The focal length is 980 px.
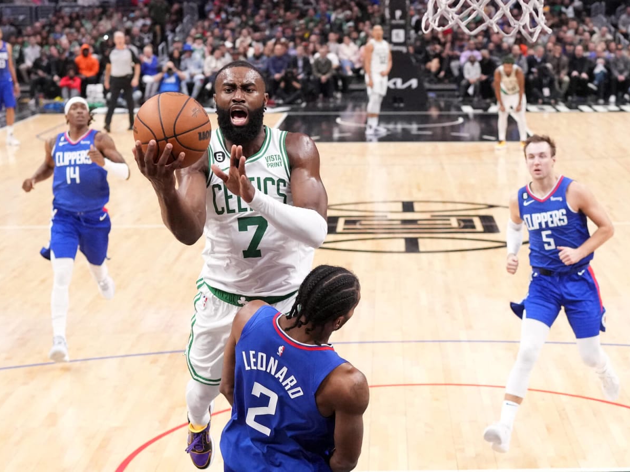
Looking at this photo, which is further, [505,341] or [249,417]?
[505,341]

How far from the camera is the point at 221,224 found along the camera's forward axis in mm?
4208

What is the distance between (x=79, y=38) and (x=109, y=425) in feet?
62.0

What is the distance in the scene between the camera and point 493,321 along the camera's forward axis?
7372 millimetres

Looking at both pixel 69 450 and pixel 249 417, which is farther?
pixel 69 450

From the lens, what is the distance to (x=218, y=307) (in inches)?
173

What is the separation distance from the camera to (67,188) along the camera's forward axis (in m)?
6.83

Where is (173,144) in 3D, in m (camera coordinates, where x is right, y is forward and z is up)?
(-0.50, 3.50, 0.33)

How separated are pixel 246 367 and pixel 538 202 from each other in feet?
9.19

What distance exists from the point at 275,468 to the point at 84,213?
4.08 m

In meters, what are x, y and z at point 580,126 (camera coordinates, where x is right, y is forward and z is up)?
(4.84, 17.66, 2.00)

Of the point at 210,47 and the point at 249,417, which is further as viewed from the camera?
the point at 210,47

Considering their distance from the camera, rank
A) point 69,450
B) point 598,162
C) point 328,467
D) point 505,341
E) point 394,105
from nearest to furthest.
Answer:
1. point 328,467
2. point 69,450
3. point 505,341
4. point 598,162
5. point 394,105

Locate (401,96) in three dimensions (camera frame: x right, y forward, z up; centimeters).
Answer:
(186, 2082, 299)

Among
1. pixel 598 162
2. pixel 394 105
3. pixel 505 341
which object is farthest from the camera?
pixel 394 105

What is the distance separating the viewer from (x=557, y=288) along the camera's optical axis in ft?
17.6

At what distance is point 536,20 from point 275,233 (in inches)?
153

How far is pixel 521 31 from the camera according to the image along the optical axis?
24.2 ft

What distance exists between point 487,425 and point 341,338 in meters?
1.80

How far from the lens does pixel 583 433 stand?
211 inches

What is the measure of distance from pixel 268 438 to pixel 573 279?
2.75m

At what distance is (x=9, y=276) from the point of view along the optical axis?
8.83 m

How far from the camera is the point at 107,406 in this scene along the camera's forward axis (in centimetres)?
593
